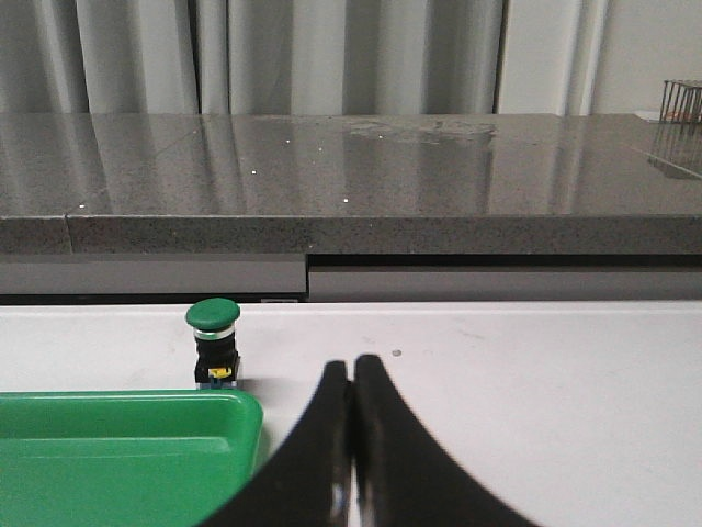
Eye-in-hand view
distance from camera to the spot at column 150, row 29 = 1022 millimeters
distance from camera to the spot at column 98, row 393 = 388 millimeters
distance from camera to the spot at column 113, row 44 = 1051 millimeters
distance from camera to the spot at column 440, row 294 = 575 millimeters
